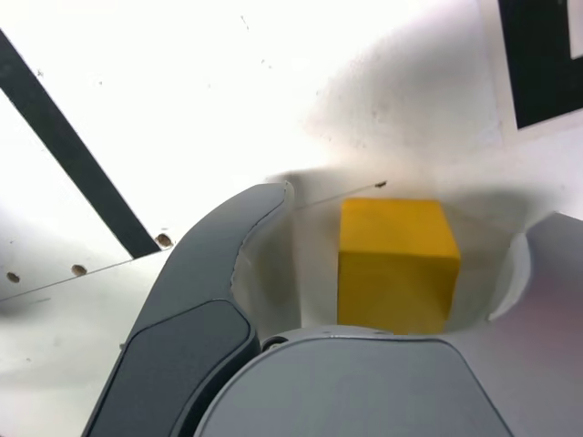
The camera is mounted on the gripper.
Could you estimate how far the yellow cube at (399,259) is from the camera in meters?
0.113 m.

